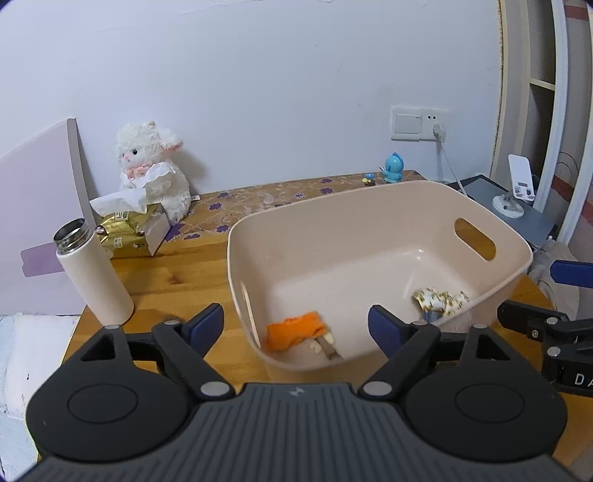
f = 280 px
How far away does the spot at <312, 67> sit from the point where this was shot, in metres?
Approximately 0.520 m.
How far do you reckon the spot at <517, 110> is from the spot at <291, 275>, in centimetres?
Approximately 86.5 cm.
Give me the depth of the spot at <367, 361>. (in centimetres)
Approximately 16.3 cm.
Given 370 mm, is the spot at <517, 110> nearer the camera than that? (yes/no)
No.
